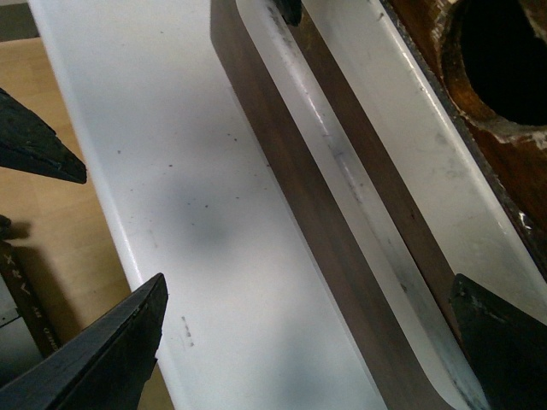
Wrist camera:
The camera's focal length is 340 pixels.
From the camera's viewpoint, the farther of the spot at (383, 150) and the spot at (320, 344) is the spot at (320, 344).
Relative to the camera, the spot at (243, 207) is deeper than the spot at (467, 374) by 0.155 m.
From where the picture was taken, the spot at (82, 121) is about 0.258 m away.
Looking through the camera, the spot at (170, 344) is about 0.225 m away.
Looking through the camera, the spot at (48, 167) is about 0.127 m away.
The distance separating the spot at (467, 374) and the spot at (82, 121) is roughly 0.283 m.
